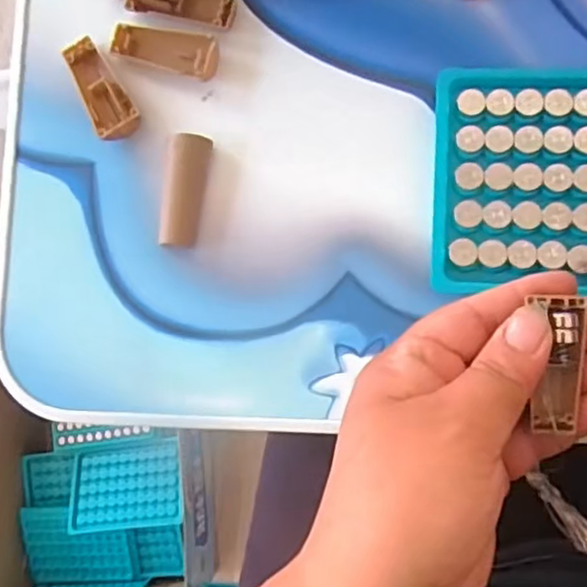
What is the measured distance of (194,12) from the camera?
29.2 cm

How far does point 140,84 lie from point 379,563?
22.7 centimetres

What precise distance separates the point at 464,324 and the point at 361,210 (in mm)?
72

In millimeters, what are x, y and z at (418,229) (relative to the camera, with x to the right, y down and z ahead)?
(54, -28, 273)

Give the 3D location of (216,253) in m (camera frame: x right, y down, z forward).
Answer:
(-0.034, -0.018, 0.287)

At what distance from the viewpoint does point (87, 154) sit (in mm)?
296

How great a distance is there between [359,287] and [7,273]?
16.1 centimetres

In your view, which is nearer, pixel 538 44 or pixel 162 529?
pixel 538 44

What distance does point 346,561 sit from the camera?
0.193 m

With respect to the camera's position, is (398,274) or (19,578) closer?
(398,274)

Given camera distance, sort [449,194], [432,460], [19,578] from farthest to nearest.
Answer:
[19,578]
[449,194]
[432,460]

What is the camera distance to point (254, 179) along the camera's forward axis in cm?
28.7

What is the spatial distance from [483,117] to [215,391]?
0.541ft

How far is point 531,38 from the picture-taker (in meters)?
0.275

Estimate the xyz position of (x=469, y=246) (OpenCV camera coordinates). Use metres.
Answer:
(0.071, -0.019, 0.256)

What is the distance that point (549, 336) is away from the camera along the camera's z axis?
22.2cm

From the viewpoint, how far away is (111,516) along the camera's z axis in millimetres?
741

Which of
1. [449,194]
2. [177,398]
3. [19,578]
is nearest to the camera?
[449,194]

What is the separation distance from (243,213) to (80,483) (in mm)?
565

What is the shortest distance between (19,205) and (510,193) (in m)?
0.220

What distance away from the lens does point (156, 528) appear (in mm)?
742

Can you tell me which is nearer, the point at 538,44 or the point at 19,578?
the point at 538,44

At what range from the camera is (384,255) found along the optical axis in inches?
10.83
